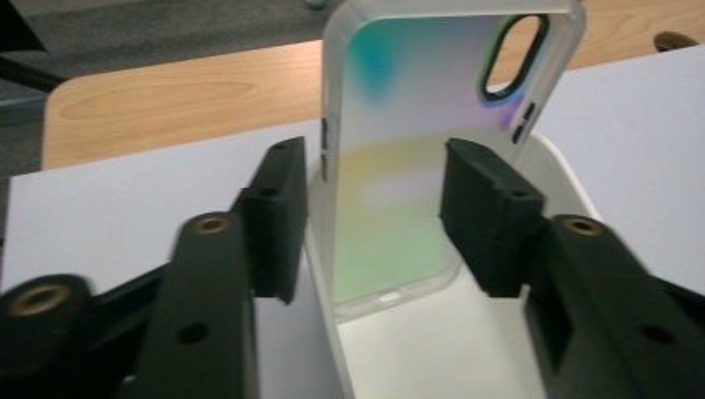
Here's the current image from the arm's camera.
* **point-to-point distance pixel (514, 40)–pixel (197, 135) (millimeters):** 289
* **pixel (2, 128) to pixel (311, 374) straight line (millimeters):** 1366
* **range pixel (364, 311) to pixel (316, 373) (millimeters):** 38
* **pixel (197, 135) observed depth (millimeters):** 259
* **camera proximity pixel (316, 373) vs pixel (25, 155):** pixel (316, 373)
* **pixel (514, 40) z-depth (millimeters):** 330
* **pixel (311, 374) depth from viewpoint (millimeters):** 176
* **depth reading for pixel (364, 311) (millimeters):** 190
